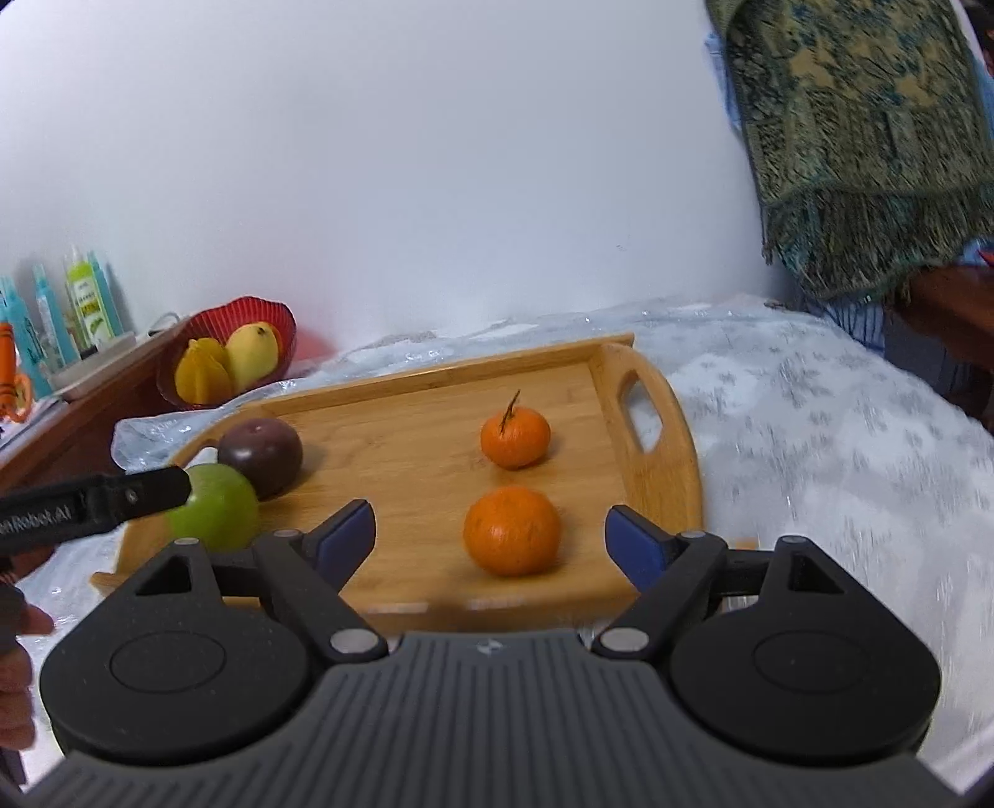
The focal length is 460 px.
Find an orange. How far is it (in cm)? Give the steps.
Pixel: (512, 528)
Edge pixels: (463, 530), (560, 530)
Span in the image = 560 - 463 = 97 px
True span ≈ 4.1 cm
Distance = focal length · true span / span in the image = 460 · 4.1 / 97 = 19.4 cm
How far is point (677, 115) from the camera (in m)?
0.535
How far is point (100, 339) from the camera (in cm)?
55.3
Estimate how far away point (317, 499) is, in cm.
28.2
